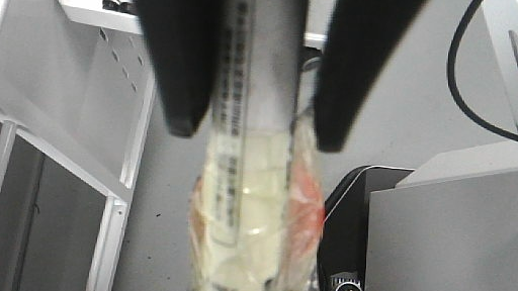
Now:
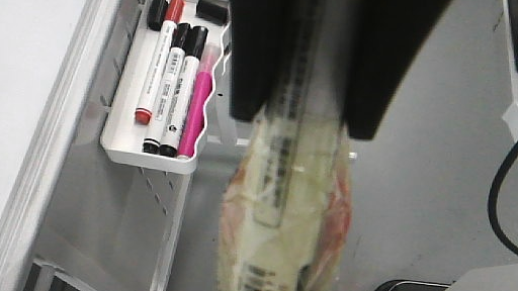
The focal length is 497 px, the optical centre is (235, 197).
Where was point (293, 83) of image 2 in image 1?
moved
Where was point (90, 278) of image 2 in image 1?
[56, 141]
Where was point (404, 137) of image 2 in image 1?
hidden
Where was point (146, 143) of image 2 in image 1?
[105, 0]
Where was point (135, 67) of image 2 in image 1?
out of view
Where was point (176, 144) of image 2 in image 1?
hidden
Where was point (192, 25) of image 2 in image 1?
out of view
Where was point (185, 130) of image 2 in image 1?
out of view
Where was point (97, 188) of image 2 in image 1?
[57, 49]
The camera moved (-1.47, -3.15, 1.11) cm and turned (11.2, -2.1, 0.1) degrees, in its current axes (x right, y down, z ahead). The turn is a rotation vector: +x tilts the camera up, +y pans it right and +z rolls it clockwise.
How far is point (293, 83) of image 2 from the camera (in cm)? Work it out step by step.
Same point in image 1: it moved, so can't triangulate
Estimated depth ~ 8.6 cm
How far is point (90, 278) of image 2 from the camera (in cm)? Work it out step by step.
Same point in image 1: (56, 141)
Lens distortion: small
Without the rotation = (56, 141) rotated by (-11.2, 2.1, -0.1) degrees = (77, 239)
Parallax in y = 239 - 278 = -39 px
Pixels from centre = 239 - 197 = 42 px
Depth = (focal length * move down - pixels from centre * move ahead) / parallax = (497 * (-3.15) - 42 * 1.11) / (-39) = (-1565.55 - 46.62) / (-39) = -1612.17 / (-39) = 41.3 cm
